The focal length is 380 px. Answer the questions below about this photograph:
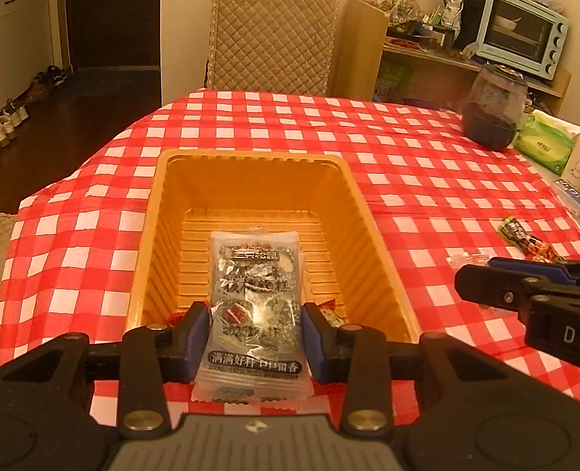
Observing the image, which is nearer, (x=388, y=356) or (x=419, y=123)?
(x=388, y=356)

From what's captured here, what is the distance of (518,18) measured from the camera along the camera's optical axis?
112.3 centimetres

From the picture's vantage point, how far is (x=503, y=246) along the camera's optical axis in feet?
1.568

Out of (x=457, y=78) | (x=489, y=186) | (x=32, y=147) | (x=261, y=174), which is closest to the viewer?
(x=261, y=174)

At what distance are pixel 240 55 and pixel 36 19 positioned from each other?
2155 millimetres

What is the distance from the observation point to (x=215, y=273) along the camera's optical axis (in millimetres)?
160

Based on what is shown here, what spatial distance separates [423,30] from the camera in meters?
1.168

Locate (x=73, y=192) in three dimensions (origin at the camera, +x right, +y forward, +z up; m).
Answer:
(-0.276, 0.432, 0.053)

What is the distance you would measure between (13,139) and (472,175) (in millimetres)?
2389

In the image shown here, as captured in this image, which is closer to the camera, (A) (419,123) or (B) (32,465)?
(B) (32,465)

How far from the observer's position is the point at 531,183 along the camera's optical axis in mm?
631

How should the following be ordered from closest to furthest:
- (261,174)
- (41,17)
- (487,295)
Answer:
(487,295), (261,174), (41,17)

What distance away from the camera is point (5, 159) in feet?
5.509

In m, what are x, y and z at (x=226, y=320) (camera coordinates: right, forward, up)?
(-0.024, 0.145, -0.033)

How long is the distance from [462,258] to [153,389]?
449mm

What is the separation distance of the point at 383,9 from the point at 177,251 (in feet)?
4.221

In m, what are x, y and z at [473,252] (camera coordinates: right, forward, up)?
(0.240, 0.459, -0.024)

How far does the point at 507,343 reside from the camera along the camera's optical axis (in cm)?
35.4

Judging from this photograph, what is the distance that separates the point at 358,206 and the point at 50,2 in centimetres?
318.3

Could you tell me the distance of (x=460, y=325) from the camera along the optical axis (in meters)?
0.368

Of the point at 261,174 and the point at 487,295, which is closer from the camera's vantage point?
the point at 487,295

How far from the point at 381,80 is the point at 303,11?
485 millimetres

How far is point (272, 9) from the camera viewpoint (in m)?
1.119
